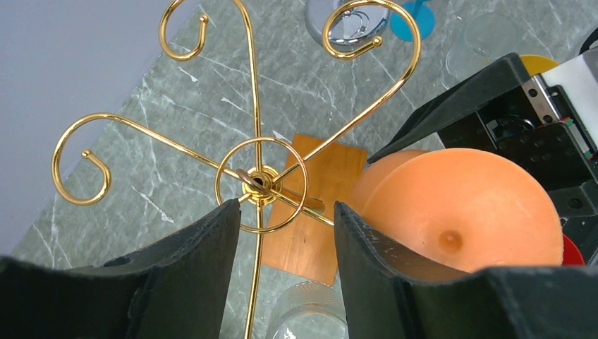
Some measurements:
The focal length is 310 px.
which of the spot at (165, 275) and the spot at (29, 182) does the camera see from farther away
spot at (29, 182)
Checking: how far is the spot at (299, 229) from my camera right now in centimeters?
47.5
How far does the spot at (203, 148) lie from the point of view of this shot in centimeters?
53.3
